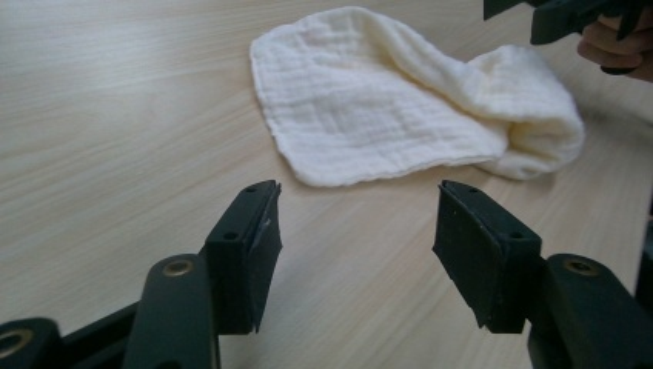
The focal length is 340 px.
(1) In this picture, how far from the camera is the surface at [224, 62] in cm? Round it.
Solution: Around 21 centimeters.
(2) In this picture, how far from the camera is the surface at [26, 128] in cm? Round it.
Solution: Around 15 centimeters.
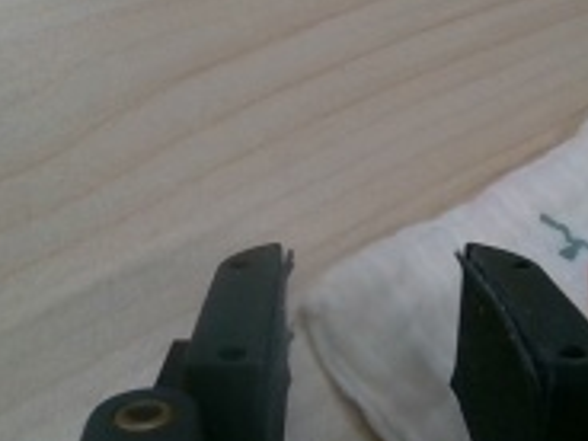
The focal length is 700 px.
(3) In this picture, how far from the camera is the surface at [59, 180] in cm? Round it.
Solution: Around 12 centimeters.
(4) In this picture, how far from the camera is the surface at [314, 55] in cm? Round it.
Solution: Around 15 centimeters.
